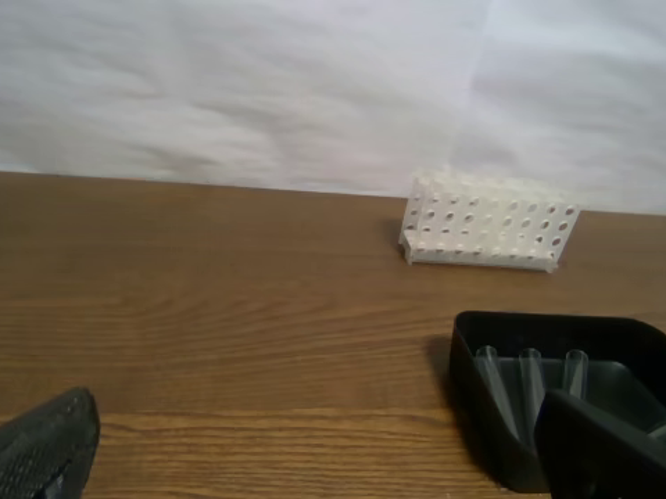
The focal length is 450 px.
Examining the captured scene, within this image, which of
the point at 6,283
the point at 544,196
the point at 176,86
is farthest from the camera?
the point at 176,86

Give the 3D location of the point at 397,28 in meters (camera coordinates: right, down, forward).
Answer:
(0.078, -0.268, 0.547)

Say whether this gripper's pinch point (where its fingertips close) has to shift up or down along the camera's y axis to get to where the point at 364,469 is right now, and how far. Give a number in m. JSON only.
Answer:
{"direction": "down", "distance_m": 0.101}

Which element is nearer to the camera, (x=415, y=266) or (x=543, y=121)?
(x=415, y=266)

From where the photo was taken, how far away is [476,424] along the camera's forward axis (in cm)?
31.6

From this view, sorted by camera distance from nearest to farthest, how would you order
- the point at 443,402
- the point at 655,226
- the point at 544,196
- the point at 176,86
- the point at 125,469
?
the point at 125,469
the point at 443,402
the point at 544,196
the point at 176,86
the point at 655,226

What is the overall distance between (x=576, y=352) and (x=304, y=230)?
0.998ft

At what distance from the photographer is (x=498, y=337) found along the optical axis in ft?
1.213

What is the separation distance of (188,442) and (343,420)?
0.338 ft

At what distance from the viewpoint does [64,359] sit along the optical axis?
0.317 m

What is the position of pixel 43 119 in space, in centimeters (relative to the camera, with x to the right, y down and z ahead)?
(-36.2, -16.2, 54.4)

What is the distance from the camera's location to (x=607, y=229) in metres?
0.670

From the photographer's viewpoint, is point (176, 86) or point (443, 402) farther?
point (176, 86)

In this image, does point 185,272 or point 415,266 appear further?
point 415,266

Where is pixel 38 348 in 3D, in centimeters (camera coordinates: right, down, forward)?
(-21.9, 7.4, 32.3)

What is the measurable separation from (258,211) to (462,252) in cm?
25.1

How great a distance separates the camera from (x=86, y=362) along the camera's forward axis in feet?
1.043

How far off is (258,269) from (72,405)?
367 mm

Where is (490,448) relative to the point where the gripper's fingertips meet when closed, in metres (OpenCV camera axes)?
(0.107, 0.094, 0.199)

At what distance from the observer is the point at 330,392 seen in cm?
32.8

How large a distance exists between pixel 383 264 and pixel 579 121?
38.0 centimetres

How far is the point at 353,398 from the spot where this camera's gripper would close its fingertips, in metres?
0.241

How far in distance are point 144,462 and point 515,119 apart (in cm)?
59.9

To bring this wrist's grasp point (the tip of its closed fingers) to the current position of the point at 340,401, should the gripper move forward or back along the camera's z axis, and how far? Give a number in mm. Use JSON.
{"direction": "forward", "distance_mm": 226}

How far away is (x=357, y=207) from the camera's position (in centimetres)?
61.2

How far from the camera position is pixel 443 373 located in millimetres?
363

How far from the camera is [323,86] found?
57.0cm
